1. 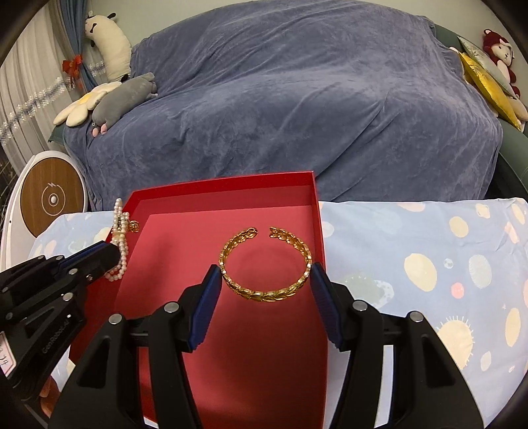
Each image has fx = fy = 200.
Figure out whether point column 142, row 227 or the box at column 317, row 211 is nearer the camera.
box at column 317, row 211
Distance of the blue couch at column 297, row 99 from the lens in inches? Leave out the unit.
21.4
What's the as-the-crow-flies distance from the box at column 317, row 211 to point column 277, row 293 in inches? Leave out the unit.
3.1
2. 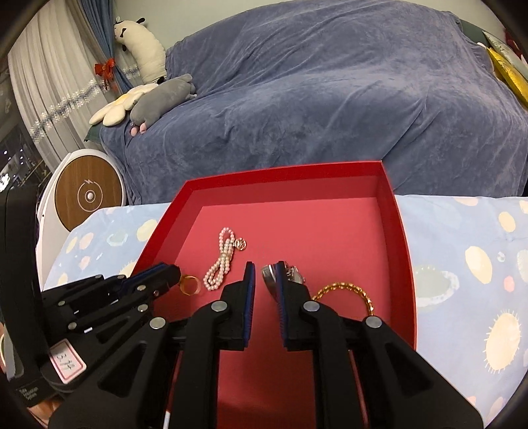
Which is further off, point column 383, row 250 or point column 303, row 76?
point column 303, row 76
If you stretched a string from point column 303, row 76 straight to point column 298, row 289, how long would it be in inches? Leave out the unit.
32.7
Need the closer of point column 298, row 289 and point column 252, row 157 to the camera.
point column 298, row 289
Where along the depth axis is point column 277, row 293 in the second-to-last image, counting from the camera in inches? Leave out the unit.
4.6
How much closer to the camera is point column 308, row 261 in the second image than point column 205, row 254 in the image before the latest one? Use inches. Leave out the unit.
1.3
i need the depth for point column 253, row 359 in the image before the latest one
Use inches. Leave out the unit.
5.3
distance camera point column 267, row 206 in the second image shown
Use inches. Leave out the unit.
9.7
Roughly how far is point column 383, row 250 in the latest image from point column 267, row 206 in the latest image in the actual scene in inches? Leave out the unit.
5.6
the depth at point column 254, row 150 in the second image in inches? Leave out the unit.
27.1
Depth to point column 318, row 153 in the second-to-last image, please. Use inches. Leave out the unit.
23.9
